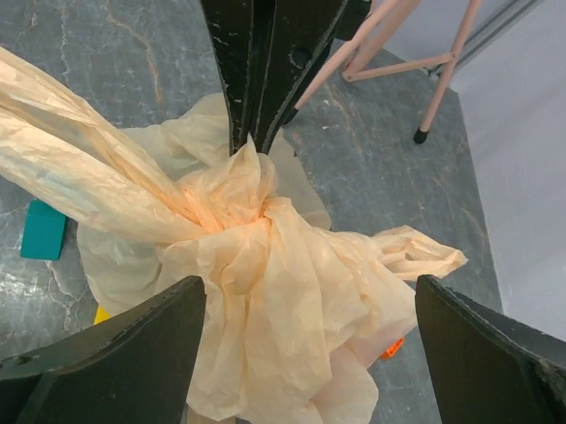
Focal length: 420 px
Of the right or left border of the picture, which does the green block seen at column 42, row 239 sit nearer to?
Answer:
Left
Suppose the picture is shown in a mirror. Does the green block seen at column 42, row 239 then appear on the right?
Answer:
Yes
